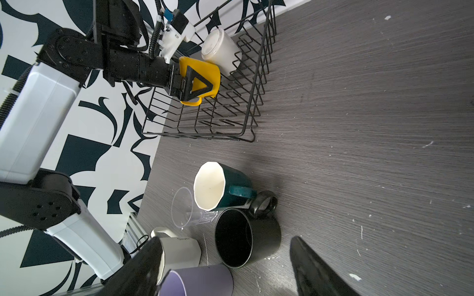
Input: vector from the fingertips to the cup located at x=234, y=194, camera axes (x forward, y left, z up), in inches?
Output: (8.0, -0.4, -1.0)
